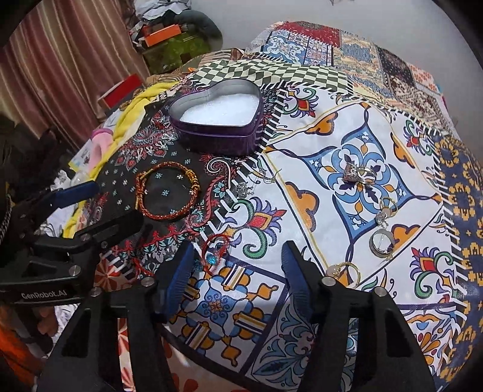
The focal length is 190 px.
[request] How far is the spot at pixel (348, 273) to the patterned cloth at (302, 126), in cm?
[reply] 14.3 cm.
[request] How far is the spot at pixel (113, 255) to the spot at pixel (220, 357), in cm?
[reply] 11.7 cm.
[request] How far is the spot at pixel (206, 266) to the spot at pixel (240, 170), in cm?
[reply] 8.4 cm.
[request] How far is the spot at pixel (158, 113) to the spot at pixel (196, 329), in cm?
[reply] 24.8 cm.
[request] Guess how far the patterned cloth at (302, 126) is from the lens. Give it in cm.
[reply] 17.2 cm.
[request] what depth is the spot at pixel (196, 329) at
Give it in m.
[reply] 0.091 m.
